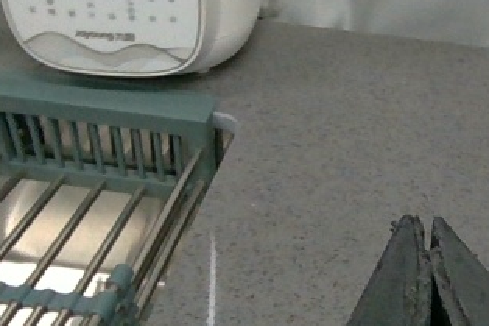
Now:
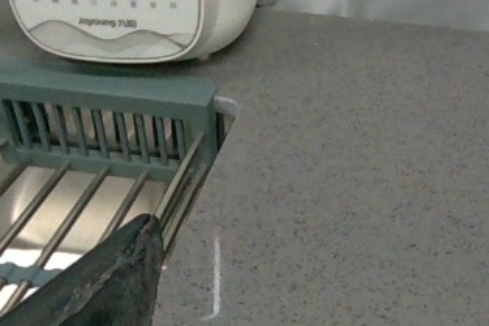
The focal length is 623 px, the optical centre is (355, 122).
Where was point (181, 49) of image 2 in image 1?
[180, 63]
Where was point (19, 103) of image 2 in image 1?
[14, 116]
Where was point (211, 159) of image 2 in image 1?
[209, 177]
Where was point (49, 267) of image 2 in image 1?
[41, 286]
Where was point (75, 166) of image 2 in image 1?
[70, 179]
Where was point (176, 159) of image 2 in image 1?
[174, 175]
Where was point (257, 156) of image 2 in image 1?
[256, 177]
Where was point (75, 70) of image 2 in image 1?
[71, 83]
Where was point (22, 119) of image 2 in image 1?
[16, 131]
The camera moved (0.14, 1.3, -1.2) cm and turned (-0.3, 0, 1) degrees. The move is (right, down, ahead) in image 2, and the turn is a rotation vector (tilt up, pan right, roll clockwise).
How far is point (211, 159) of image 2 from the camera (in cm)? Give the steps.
Same point in image 1: (209, 177)
Lens distortion: small
With the camera's turn undone = (209, 177) rotated by (0.3, 0, -1) degrees = (210, 176)
Parallax in y = 176 - 159 = 17 px
Pixels from centre = 176 - 122 = 54 px
Depth = (focal length · move down - pixels from centre · move ahead) / parallax = (623 · 1.3 - 54 · (-1.2)) / 17 = (809.9 - (-64.8)) / 17 = 874.7 / 17 = 51.5 cm
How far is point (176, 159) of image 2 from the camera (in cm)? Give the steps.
Same point in image 1: (174, 175)
Lens distortion: small
With the camera's turn undone = (174, 175) rotated by (0.3, 0, -1) degrees = (175, 175)
Parallax in y = 175 - 159 = 16 px
Pixels from centre = 175 - 122 = 53 px
Depth = (focal length · move down - pixels from centre · move ahead) / parallax = (623 · 1.3 - 53 · (-1.2)) / 16 = (809.9 - (-63.6)) / 16 = 873.5 / 16 = 54.6 cm
